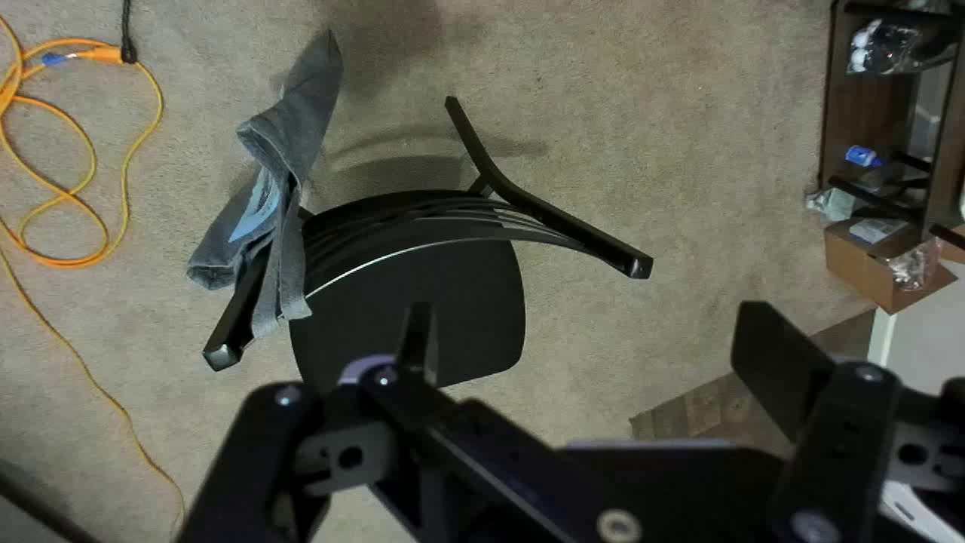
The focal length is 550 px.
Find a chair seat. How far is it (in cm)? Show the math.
Position in the image: (461, 276)
Edges: (291, 338), (523, 302)
Span in pixels = √((523 - 291)² + (338 - 302)²) = 235 px
Physical span ≈ 44.7 cm
Distance = focal length × physical span / span in pixels = 550 × 44.7 / 235 = 104.6 cm
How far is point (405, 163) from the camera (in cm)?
138.8
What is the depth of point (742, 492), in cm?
8.6
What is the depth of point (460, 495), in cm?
10.0
